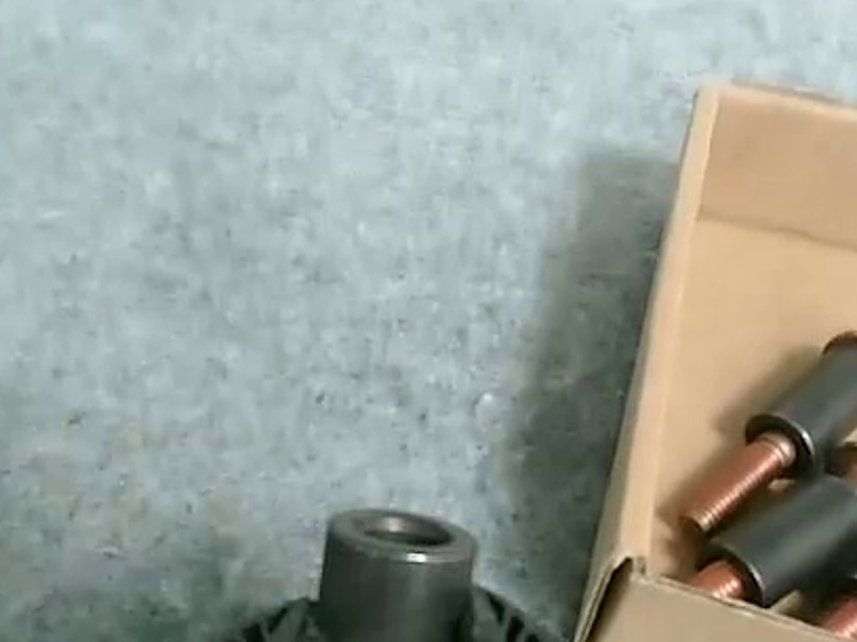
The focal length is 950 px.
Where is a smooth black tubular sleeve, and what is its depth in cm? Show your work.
Position in the image: (796, 535)
Endpoints: (770, 506), (816, 579)
Size in pixels = √((816 − 770)² + (579 − 506)²) = 86 px
Real size ≈ 1.7 cm
Distance from the camera = focal length × real size / size in pixels = 950 × 1.7 / 86 = 18.8 cm
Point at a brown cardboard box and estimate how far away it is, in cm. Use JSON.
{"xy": [824, 219], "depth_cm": 26.9}
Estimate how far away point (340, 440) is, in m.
0.219
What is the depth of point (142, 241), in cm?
25.5
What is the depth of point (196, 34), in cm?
31.7
